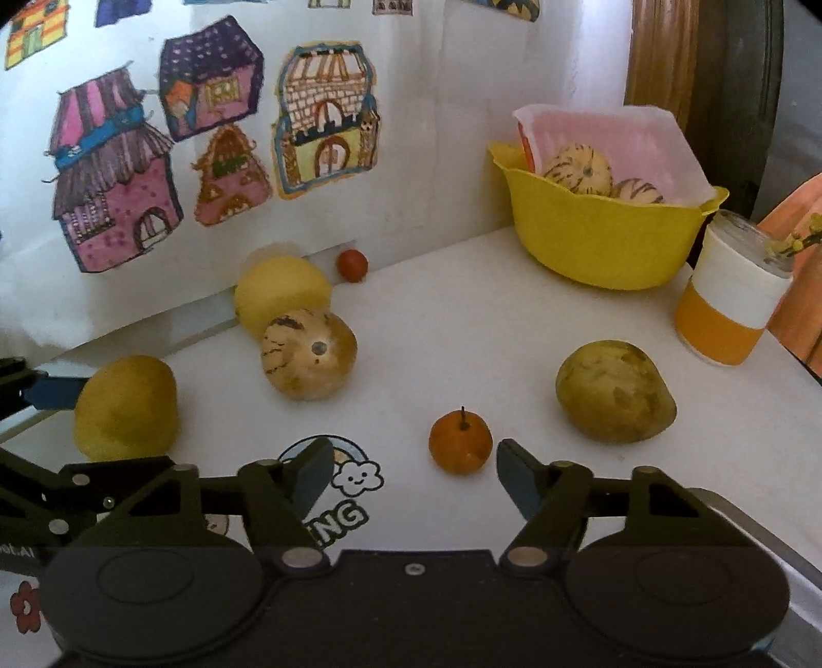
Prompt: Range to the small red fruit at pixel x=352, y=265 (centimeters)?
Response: 28.4 centimeters

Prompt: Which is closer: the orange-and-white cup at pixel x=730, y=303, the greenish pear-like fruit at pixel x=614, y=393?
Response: The greenish pear-like fruit

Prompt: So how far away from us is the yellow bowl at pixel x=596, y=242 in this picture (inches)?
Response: 9.8 inches

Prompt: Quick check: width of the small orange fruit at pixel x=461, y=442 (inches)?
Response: 1.1 inches

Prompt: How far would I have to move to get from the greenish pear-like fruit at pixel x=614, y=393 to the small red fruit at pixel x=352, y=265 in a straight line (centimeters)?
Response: 20.5 centimeters

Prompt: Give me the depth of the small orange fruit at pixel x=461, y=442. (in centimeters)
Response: 16.7 centimeters

